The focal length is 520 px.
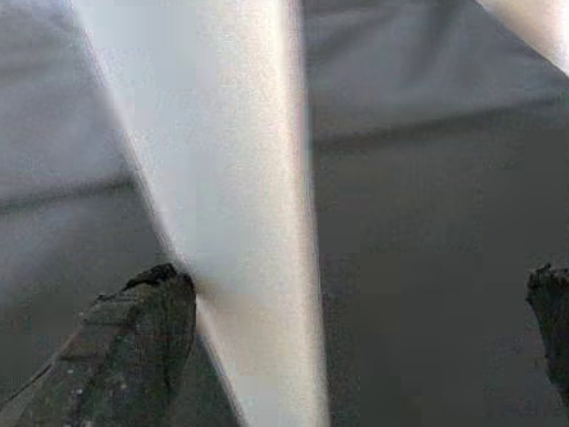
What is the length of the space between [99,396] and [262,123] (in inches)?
1.76

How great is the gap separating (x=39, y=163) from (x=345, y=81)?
0.712ft

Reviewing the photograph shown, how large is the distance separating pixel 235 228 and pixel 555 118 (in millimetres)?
305

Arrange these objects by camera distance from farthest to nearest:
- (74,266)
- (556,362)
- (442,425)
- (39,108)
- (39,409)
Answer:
(39,108), (74,266), (442,425), (556,362), (39,409)

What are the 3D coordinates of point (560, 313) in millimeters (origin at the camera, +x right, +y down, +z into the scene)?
(49, 18, 89)

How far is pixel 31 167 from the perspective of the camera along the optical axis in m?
0.34

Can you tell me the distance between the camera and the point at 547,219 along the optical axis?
0.25 m

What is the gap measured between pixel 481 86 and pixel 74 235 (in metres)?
0.28

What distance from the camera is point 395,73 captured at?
1.290 feet

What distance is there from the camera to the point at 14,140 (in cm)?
37.0

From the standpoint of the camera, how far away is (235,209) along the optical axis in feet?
0.29

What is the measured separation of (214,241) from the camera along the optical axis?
92mm

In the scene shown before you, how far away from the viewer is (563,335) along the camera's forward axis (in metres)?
0.09

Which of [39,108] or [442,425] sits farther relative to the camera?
[39,108]

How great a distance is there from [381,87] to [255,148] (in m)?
0.31

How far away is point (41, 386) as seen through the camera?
0.07 meters

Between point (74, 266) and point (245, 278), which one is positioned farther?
point (74, 266)

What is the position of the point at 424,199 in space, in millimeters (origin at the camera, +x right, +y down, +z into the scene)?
(75, -8, 276)

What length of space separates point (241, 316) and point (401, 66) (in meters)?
0.34

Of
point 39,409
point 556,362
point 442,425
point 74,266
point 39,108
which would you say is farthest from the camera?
point 39,108

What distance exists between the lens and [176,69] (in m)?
0.07

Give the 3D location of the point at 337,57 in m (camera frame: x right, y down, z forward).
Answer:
(0.044, -0.126, 0.424)
